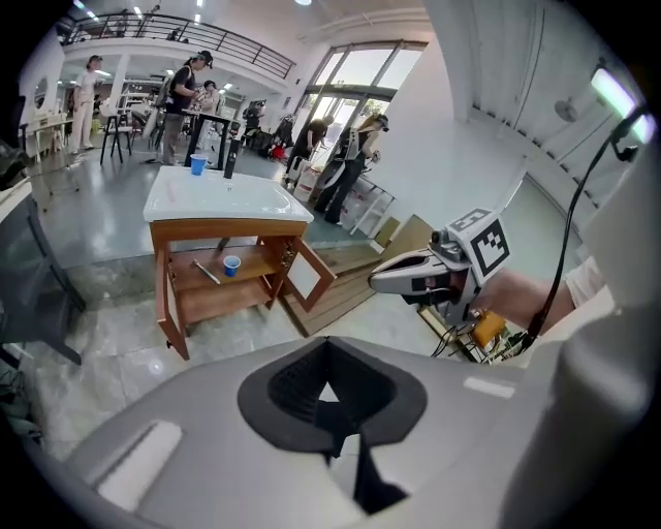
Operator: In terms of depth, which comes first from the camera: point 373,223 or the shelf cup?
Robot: the shelf cup
